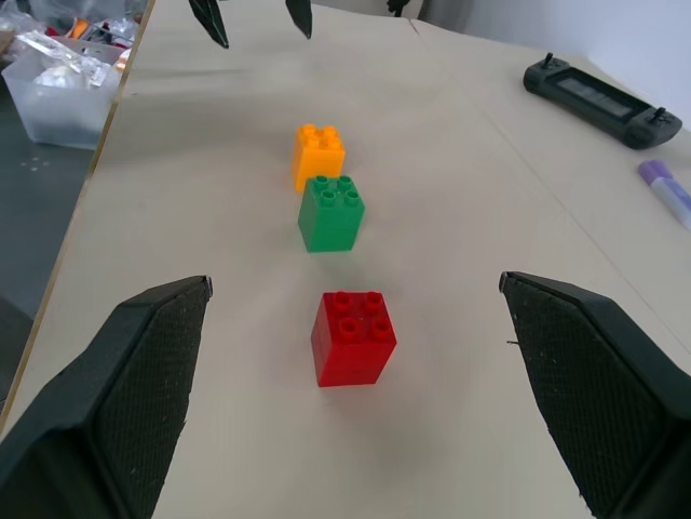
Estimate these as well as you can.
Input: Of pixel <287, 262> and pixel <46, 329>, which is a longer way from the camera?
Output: Probably pixel <287, 262>.
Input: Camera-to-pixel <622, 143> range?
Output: About 571 millimeters.
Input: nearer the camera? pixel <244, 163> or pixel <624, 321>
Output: I'd say pixel <624, 321>.
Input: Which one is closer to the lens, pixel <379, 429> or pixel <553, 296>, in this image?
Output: Going with pixel <553, 296>.
